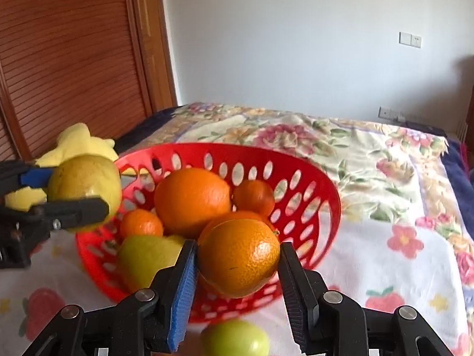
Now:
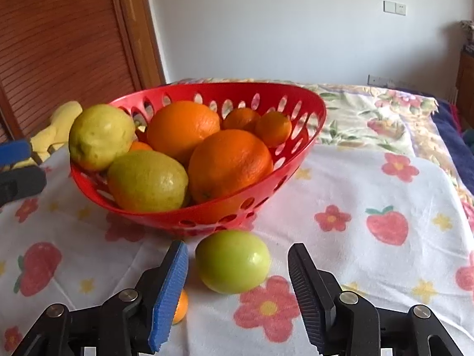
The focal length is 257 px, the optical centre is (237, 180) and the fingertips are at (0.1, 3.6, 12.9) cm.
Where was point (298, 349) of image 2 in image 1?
out of view
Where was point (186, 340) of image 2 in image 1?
out of view
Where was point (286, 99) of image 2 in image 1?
[299, 175]
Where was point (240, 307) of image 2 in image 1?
out of view
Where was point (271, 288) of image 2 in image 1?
out of view
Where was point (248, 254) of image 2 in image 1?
[248, 340]
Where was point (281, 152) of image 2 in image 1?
[290, 232]
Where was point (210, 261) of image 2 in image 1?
[212, 344]
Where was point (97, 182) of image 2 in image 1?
[103, 252]
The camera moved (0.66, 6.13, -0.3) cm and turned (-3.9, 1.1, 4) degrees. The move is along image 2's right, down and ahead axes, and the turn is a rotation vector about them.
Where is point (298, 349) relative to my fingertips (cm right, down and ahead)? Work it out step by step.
Same point in image 1: out of view, so can't triangulate
Estimated depth ≈ 15.2 cm
Right of the camera ≈ 4.4 cm
Down from the camera ≈ 12.1 cm
From the fingertips = (right, down, depth) - fingertips = (4.4, 12.1, 15.2) - (0.1, 3.6, 12.9) = (4.3, 8.5, 2.3) cm
If I closed now, would that point be between the fingertips? no
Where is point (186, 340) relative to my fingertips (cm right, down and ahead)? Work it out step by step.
Same point in image 1: out of view, so can't triangulate
Estimated depth ≈ 16.5 cm
Right of the camera ≈ -3.9 cm
Down from the camera ≈ 12.1 cm
From the fingertips = (right, down, depth) - fingertips = (-3.9, 12.1, 16.5) - (0.1, 3.6, 12.9) = (-4.0, 8.5, 3.6) cm
If I closed now, would that point be between the fingertips? no
